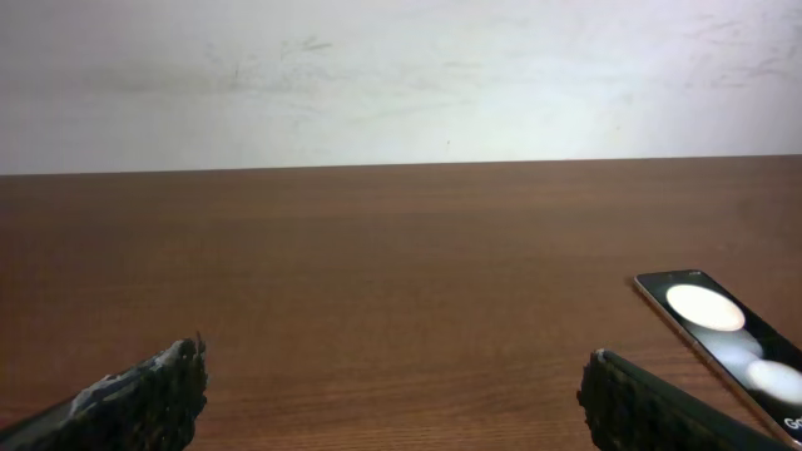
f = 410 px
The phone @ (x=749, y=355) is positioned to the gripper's right.
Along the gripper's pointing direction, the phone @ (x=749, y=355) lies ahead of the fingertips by sixteen centimetres.
